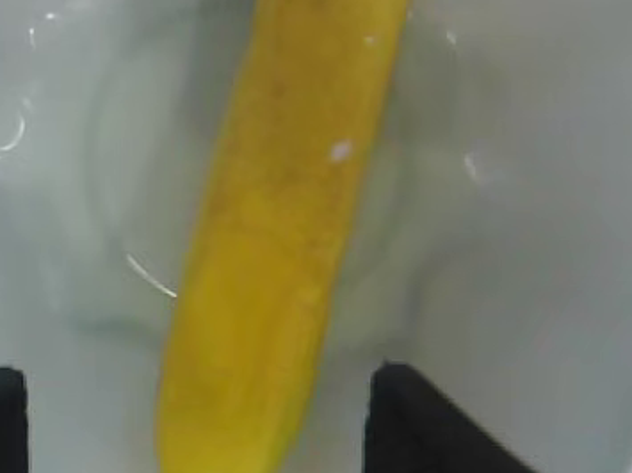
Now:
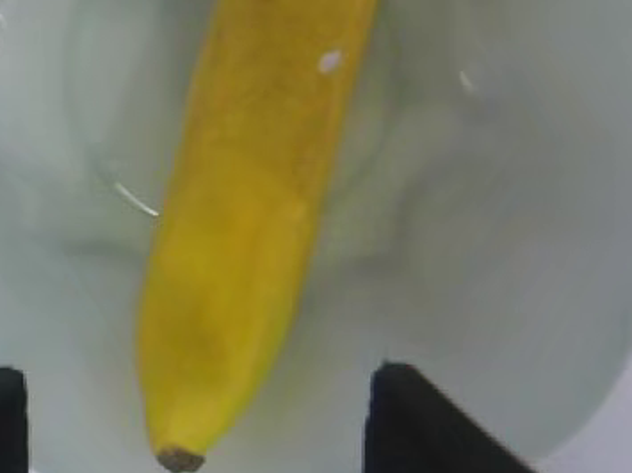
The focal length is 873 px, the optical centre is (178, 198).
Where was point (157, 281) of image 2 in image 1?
[175, 363]
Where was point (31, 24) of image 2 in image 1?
[54, 112]
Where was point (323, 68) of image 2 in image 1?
[335, 156]
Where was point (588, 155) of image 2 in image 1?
[595, 241]
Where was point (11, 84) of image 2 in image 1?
[34, 169]
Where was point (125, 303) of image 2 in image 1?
[142, 383]
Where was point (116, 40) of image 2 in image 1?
[136, 127]
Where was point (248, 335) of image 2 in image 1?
[264, 417]
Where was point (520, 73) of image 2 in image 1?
[526, 161]
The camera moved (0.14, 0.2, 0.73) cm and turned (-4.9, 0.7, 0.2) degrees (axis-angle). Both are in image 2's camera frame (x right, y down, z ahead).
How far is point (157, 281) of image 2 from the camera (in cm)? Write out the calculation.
Match in image 1: (175, 363)
Lens distortion: small
With the camera's turn undone = (175, 363) rotated by (4.9, -0.7, -0.2) degrees = (165, 287)
Disparity in x = 165 − 157 = 8 px, too small to triangulate
Depth ≈ 17.8 cm
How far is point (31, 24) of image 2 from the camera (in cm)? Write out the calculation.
Match in image 1: (54, 112)
Lens distortion: small
With the camera's turn undone = (54, 112) rotated by (4.9, -0.7, -0.2) degrees = (41, 36)
Disparity in y = 36 − 24 = 12 px
Pixels from centre = 36 − 198 = -162 px
Depth = (focal length × move down − pixels from centre × move ahead) ÷ disparity = (873 × 0.2 − (-162) × 0.73) ÷ 12 = (174.6 − (-118.26)) ÷ 12 = 292.86 ÷ 12 = 24.4 cm
